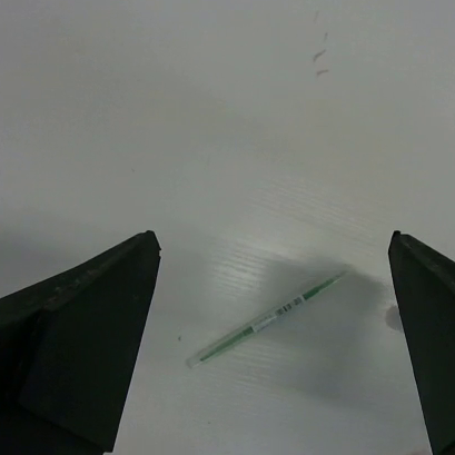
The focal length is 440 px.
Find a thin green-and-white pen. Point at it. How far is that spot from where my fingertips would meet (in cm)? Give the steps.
Where the fingertips would meet: pixel (272, 242), depth ~ 14.9 cm
Thin green-and-white pen: pixel (267, 318), depth ~ 35.0 cm
Ahead = object depth - fingertip depth = 35.0 - 14.9 = 20.1 cm
Right of the fingertips ~ -1.3 cm
Down from the fingertips ~ 8.6 cm
Total distance = sqrt(ahead**2 + right**2 + down**2) = sqrt(20.1**2 + (-1.3)**2 + 8.6**2) = 21.9 cm
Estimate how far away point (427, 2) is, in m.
0.461
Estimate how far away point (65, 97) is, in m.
0.334
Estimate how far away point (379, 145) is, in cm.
41.1
